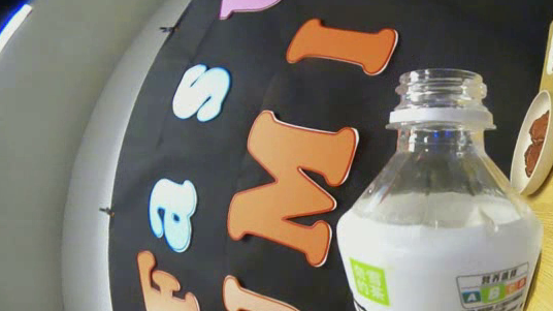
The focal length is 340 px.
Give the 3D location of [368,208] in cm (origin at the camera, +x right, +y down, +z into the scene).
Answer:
(2.3, 1.5, 8.2)

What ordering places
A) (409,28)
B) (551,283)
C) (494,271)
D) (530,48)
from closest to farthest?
(494,271)
(551,283)
(530,48)
(409,28)

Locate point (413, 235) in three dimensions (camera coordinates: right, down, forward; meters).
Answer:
(0.030, 0.020, 0.068)

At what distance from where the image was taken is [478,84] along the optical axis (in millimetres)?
80

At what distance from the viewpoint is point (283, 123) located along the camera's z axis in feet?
2.742

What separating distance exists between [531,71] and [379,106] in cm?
36.5

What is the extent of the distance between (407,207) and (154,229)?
3.616ft

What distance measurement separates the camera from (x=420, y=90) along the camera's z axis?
8.5cm

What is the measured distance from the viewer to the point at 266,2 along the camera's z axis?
103.2 centimetres

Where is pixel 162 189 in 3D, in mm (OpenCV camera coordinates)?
(-378, 97, 1051)

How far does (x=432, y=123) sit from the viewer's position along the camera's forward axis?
81 mm

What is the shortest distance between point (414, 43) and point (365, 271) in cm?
80.1

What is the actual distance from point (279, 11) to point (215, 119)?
1.343 feet

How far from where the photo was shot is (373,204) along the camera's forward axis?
0.082m

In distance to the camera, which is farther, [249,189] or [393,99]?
[249,189]

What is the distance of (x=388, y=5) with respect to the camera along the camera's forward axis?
0.807 meters

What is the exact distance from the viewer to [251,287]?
0.809 metres

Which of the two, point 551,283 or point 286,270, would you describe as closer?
point 551,283

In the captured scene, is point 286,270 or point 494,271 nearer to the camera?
point 494,271

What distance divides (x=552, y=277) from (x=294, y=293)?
1.986ft

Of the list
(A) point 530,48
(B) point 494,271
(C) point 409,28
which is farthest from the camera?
(C) point 409,28

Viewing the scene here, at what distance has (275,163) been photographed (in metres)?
0.818

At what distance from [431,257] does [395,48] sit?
0.803 m
